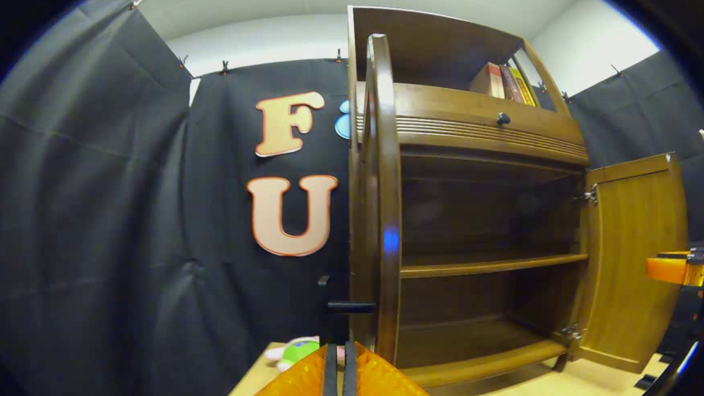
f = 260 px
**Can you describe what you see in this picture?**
A wooden cabinet with its doors open stands in front of black cloth with decorative letters on it, and a few books sit on the cabinet's top shelf.

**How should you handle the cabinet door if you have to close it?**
Push it gently and slowly.

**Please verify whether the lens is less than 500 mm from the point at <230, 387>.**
no

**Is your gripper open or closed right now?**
It looks nearly closed.

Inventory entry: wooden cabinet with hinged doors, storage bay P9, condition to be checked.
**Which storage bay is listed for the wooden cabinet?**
The wooden cabinet is listed in storage bay P9.

